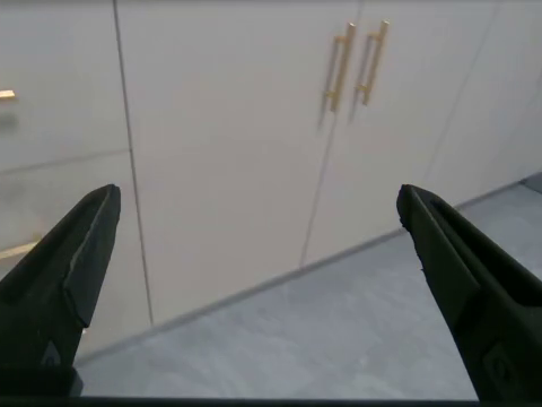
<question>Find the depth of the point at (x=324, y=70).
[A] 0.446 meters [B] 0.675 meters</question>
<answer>[B]</answer>
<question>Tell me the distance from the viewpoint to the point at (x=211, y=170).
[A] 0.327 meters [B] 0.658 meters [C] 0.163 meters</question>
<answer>[B]</answer>
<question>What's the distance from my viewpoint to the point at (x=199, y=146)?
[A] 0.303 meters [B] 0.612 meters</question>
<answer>[B]</answer>
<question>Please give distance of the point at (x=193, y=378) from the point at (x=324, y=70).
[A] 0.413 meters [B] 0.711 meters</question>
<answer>[B]</answer>
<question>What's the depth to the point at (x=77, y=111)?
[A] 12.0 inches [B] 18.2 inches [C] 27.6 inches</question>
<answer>[B]</answer>
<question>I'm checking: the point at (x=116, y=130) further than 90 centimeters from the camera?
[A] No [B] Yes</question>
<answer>[A]</answer>
